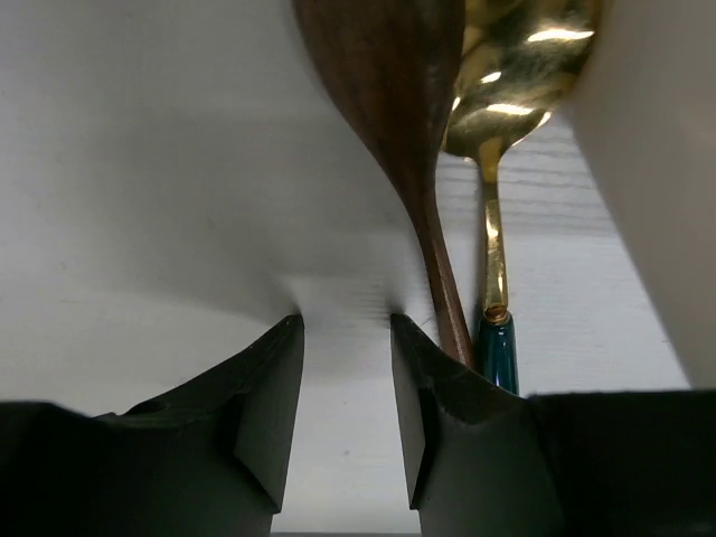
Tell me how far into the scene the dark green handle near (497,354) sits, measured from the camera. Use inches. approx. 5.8in
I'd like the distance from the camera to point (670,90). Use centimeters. approx. 9.6cm
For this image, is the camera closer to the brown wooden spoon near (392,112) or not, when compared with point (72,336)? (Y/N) Y
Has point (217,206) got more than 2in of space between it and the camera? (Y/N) Y
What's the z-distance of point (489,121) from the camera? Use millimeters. approx. 98mm
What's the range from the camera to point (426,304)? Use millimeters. approx. 144mm
